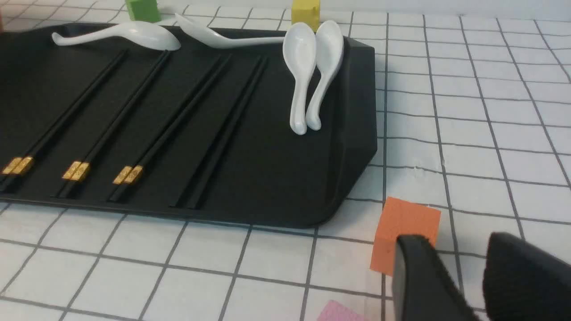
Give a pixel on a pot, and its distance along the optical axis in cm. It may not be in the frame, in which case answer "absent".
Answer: absent
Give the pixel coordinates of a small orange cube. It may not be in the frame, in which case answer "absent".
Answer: x=404, y=222
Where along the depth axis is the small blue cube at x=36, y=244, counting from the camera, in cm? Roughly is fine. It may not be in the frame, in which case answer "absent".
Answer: absent
